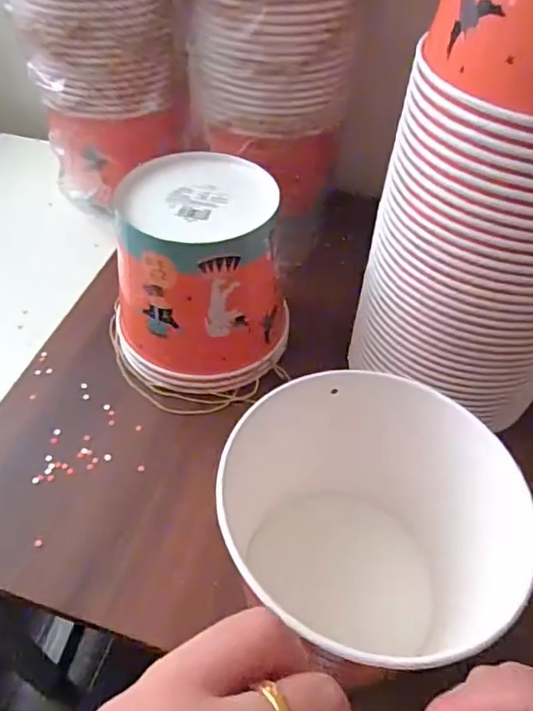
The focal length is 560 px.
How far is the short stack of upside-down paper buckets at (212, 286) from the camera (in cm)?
50.2
